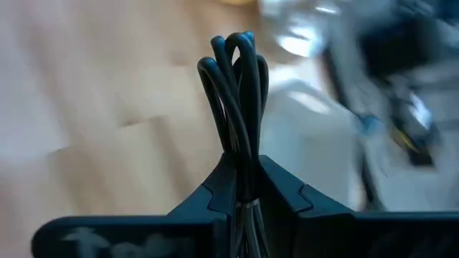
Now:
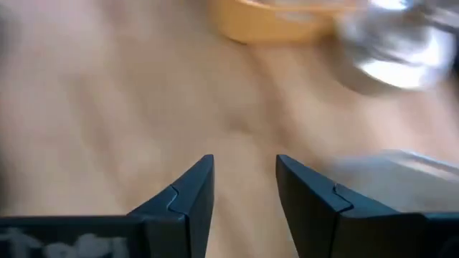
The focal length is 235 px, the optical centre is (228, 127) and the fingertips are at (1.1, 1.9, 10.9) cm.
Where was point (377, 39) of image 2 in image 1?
[286, 18]
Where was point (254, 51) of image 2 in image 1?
[197, 3]
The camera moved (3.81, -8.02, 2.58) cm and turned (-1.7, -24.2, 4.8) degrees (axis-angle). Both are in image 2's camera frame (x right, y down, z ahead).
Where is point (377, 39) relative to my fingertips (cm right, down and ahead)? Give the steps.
Match in image 1: (286, 18)
Lens distortion: small
Without the rotation = (286, 18) rotated by (1.7, 24.2, -4.8) degrees = (401, -27)
Parallax in y = -27 - 39 = -66 px
Pixels from centre = -27 - 127 = -154 px
Depth = (focal length * move down - pixels from centre * move ahead) / parallax = (235 * (-8.02) - (-154) * 2.58) / (-66) = (-1884.7 - (-397.32)) / (-66) = -1487.38 / (-66) = 22.5 cm
Right of the camera: about 14.5 cm
Down from the camera: about -8.5 cm
From the fingertips = (right, down, depth) - fingertips = (14.5, -8.5, 22.5) - (1.1, 1.9, 10.9) = (13.4, -10.4, 11.6) cm
Between the fingers? no
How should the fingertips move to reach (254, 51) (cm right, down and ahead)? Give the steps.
Match in image 1: (197, 3)
Lens distortion: small
Without the rotation = (197, 3) rotated by (1.7, 24.2, -4.8) degrees = (287, -11)
Parallax in y = -11 - 51 = -62 px
Pixels from centre = -11 - 127 = -138 px
Depth = (focal length * move down - pixels from centre * move ahead) / parallax = (235 * (-8.02) - (-138) * 2.58) / (-62) = (-1884.7 - (-356.04)) / (-62) = -1528.66 / (-62) = 24.7 cm
Right of the camera = (x - centre x) * depth / focal length = (254 - 228) * 24.7 / 235 = 2.7 cm
Down from the camera = (y - centre y) * depth / focal length = (51 - 127) * 24.7 / 235 = -8.0 cm
From the fingertips = (right, down, depth) - fingertips = (2.7, -8.0, 24.7) - (1.1, 1.9, 10.9) = (1.6, -9.9, 13.8) cm
Between the fingers? no
